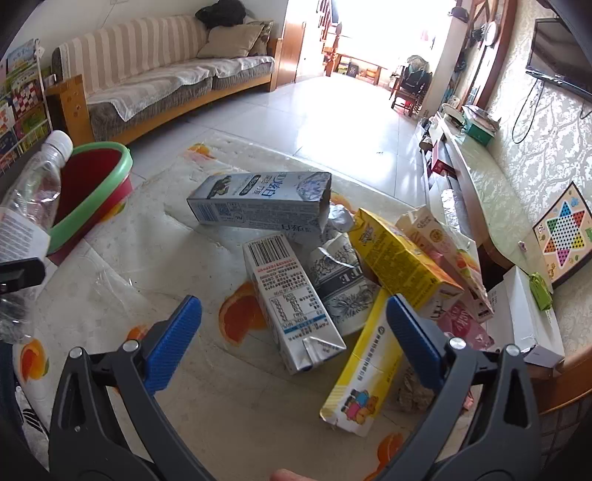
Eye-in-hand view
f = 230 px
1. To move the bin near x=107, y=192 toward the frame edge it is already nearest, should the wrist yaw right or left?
Right
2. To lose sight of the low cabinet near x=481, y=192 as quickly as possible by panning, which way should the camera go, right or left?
Left
